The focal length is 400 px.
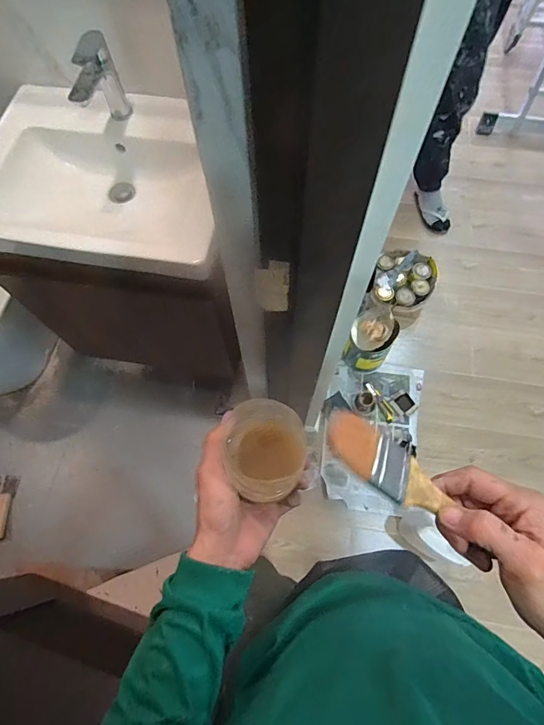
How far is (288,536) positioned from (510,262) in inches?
61.17

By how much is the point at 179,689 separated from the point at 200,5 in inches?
19.46

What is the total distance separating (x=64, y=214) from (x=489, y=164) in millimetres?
2136

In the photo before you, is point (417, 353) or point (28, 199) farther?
point (417, 353)

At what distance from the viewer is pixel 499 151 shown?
2.117m

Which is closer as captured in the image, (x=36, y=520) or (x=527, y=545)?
(x=527, y=545)

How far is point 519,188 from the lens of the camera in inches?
77.02

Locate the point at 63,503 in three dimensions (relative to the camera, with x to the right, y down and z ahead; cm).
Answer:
(-77.3, 52.5, 149.5)

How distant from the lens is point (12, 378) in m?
1.611

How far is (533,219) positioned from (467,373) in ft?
3.083

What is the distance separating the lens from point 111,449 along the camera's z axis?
1.553 metres

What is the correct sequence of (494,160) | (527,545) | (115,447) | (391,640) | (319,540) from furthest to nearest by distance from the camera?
1. (494,160)
2. (115,447)
3. (319,540)
4. (391,640)
5. (527,545)

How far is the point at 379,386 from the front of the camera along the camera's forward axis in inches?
62.32

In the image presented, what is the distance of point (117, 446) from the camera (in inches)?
61.16

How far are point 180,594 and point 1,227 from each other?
86.6 cm

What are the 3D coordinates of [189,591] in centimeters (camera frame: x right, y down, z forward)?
(-7.0, 19.3, 33.9)

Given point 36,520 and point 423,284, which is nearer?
point 36,520

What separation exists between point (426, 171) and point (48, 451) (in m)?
1.970

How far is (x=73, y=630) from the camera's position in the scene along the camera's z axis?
3.305 feet

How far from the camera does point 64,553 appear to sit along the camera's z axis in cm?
142.9

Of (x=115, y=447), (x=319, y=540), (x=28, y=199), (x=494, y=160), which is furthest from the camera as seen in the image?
(x=494, y=160)

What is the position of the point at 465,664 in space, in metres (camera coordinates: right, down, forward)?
(0.166, 0.260, 0.346)

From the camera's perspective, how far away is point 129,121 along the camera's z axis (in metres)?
0.932
